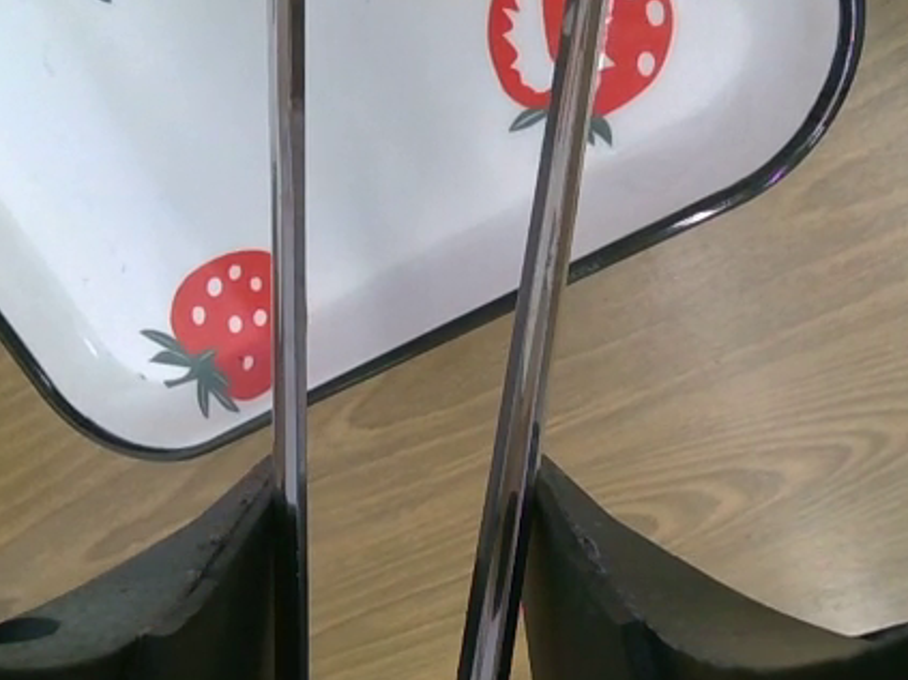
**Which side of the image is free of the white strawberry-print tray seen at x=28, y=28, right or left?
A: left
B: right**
B

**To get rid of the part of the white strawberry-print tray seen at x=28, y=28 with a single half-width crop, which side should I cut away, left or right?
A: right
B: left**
B

